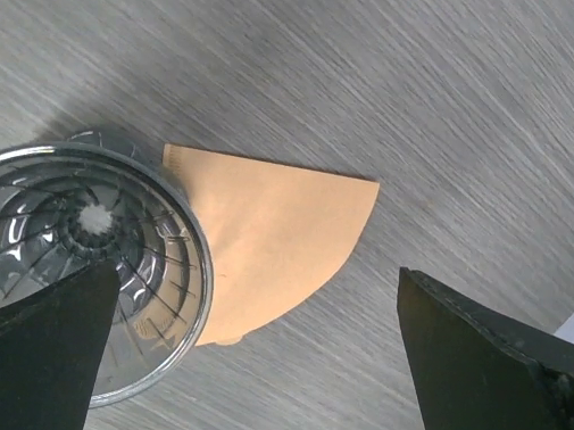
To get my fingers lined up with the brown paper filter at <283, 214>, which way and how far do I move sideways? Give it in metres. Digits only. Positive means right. 0.013
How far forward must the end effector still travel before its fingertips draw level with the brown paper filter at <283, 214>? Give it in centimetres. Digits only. 9.4
